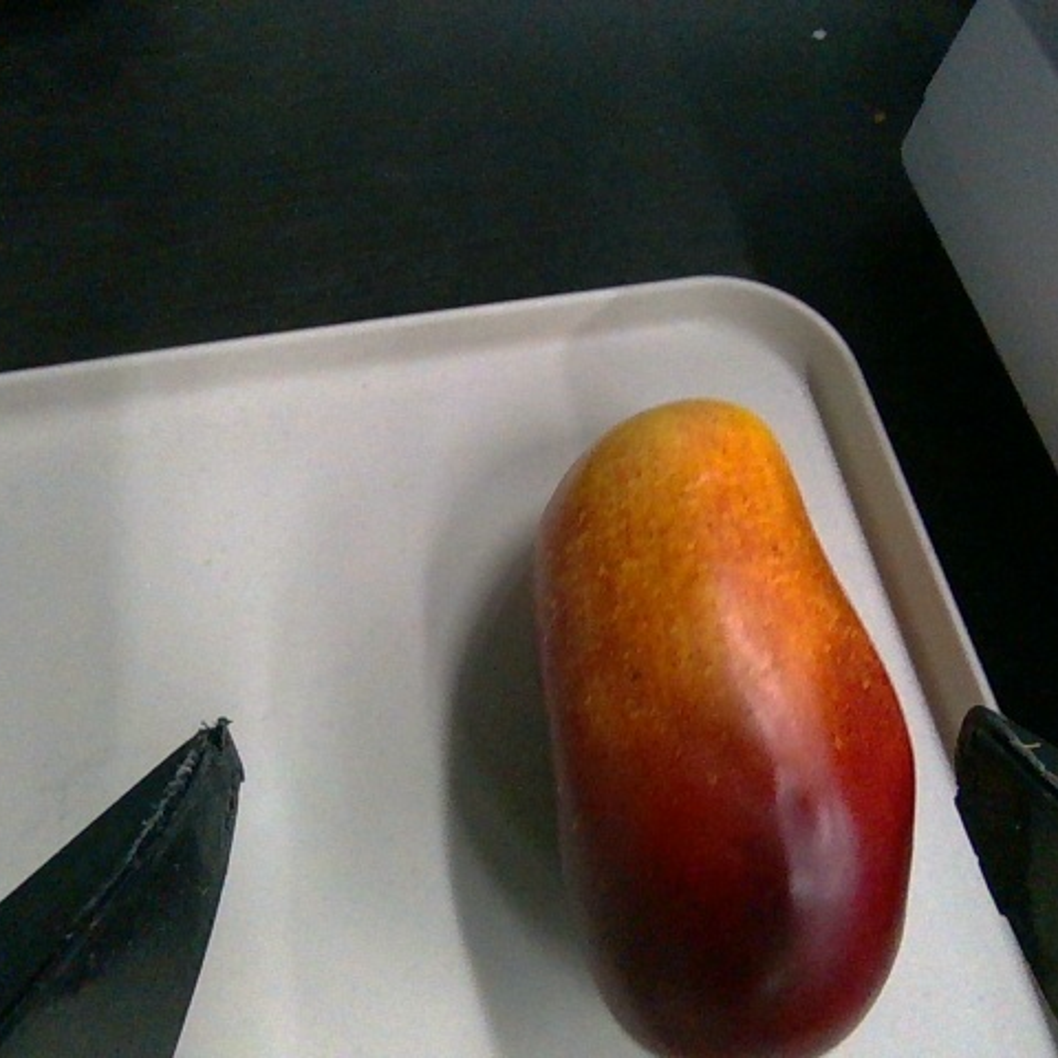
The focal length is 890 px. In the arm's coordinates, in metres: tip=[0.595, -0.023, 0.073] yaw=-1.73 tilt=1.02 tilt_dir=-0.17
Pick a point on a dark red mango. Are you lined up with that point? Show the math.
Dark red mango: at (726, 737)
Spot straight below the gripper: (577, 812)
Offset right in the picture ≈ 0.023 m
Offset up in the picture ≈ 0.010 m
Picture right, in the arm's axes = (cos(yaw), sin(yaw)) = (cos(-1.73), sin(-1.73)) = (-0.159, -0.987)
Picture up, in the arm's axes = (-sin(yaw), cos(yaw)) = (0.987, -0.159)
Move = offset right · picture right + offset up · picture up = 0.023 · (-0.159, -0.987) + 0.010 · (0.987, -0.159) = (0.006, -0.024) m
Goal = tip + move = (0.595, -0.023) + (0.006, -0.024) = (0.601, -0.047) m
Length of the move = √(0.006² + (-0.024)²) = 0.025 m
Lined up (within 0.02 m)? 0.025 ≥ 0.02, so no
